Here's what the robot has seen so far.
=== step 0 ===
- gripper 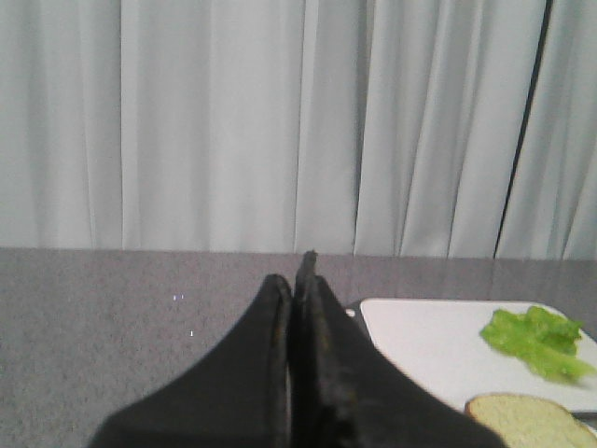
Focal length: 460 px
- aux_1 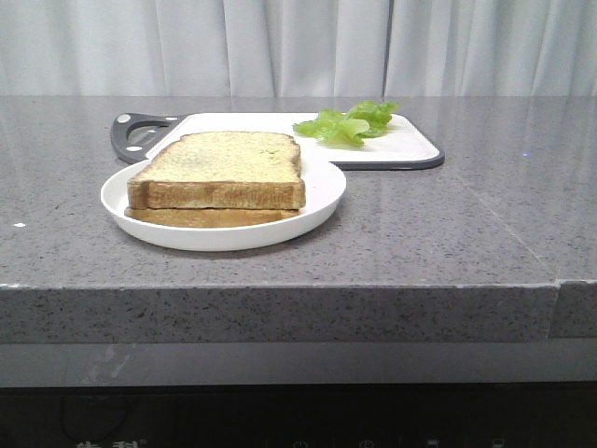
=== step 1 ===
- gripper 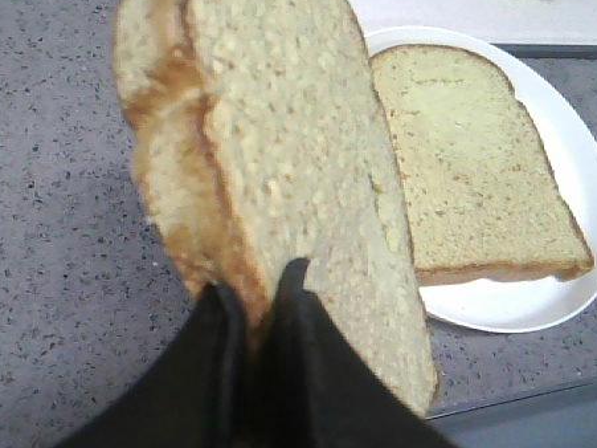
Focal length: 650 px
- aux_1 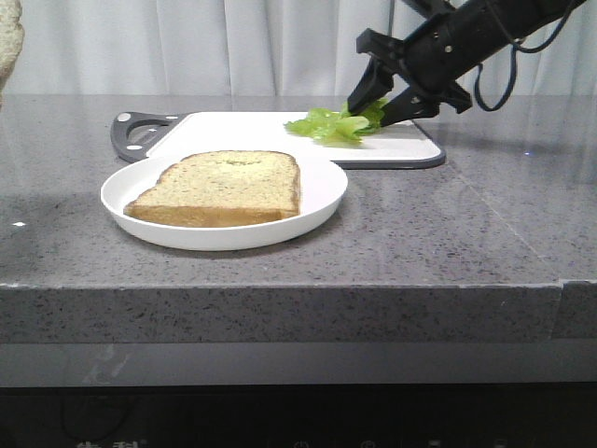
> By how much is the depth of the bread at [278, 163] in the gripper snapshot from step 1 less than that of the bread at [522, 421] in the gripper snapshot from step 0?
284 mm
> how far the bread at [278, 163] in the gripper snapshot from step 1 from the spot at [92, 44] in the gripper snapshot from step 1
242 mm
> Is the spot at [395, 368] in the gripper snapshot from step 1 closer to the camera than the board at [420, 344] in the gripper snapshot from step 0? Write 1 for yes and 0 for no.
1
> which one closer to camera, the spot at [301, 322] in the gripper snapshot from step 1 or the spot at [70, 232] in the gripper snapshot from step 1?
the spot at [301, 322] in the gripper snapshot from step 1
